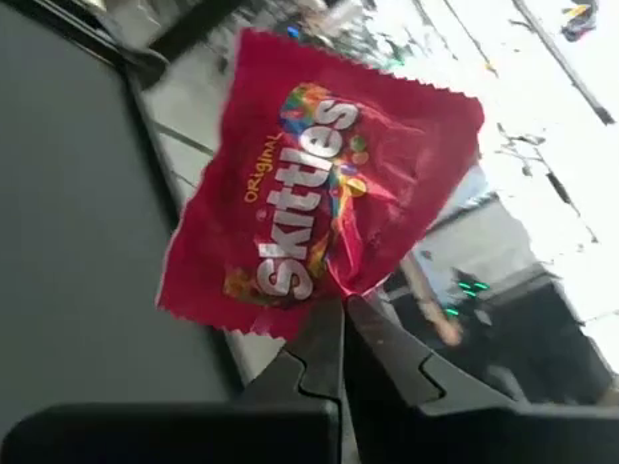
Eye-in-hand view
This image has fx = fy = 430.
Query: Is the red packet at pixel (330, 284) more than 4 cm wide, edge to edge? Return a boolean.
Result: true
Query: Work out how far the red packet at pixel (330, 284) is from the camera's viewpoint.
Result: 11.4 cm
